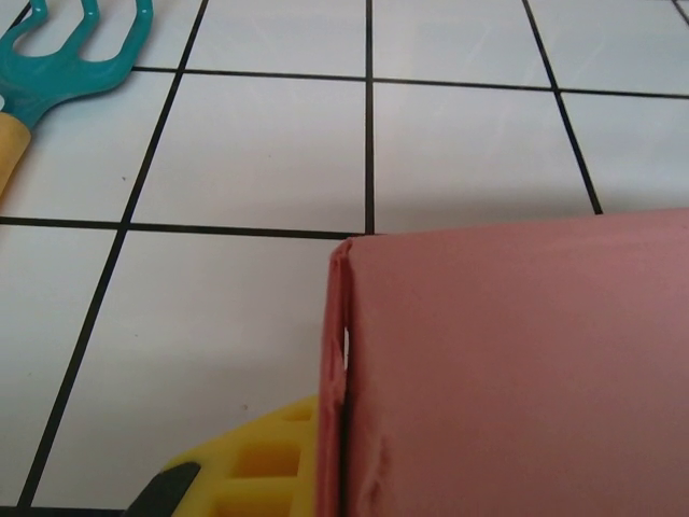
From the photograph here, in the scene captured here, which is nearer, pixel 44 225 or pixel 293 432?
pixel 293 432

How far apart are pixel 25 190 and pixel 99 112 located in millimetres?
52

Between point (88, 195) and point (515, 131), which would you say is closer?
point (88, 195)

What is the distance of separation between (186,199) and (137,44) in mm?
105

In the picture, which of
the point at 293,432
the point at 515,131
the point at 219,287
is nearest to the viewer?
the point at 293,432

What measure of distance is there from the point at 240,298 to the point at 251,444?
9.1cm

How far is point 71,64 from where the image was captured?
0.212 m

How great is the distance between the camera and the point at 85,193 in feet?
0.588

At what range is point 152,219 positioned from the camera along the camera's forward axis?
0.570ft

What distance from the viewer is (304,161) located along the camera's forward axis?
19.3 centimetres

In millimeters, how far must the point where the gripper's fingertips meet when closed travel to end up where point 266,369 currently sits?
57

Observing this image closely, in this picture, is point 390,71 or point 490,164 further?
point 390,71

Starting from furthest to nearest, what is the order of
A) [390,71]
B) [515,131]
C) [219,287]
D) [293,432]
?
[390,71], [515,131], [219,287], [293,432]

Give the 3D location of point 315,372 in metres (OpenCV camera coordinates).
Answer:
(-0.009, 0.038, 0.144)

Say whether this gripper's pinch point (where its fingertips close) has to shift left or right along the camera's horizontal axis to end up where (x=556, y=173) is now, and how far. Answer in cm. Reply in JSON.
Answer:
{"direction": "right", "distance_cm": 9.7}

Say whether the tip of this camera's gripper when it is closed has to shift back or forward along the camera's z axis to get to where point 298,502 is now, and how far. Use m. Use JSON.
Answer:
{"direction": "back", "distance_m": 0.039}

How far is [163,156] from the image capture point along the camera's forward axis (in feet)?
0.627

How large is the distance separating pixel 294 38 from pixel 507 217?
0.157m

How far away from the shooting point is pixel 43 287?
0.156 m

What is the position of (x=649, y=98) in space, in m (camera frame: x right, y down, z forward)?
(0.164, -0.086, 0.224)

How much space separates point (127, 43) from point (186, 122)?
0.204 ft

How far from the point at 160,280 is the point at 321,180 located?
0.078m

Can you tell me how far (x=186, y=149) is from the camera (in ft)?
0.636

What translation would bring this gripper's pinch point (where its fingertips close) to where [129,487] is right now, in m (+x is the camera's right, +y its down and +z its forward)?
(-0.064, 0.033, 0.031)

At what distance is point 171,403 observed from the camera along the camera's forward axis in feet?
0.450

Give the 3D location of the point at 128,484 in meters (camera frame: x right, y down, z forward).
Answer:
(-0.063, 0.066, 0.125)

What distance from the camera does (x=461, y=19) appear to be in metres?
0.256
